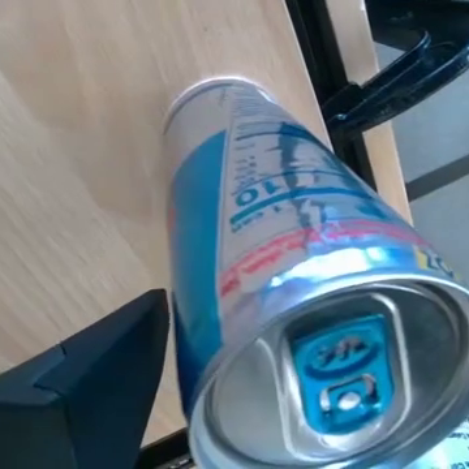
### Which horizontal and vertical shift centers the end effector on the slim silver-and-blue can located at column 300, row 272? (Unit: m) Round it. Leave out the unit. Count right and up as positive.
(-0.01, 0.03)

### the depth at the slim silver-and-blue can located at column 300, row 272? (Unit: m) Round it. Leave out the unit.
0.06

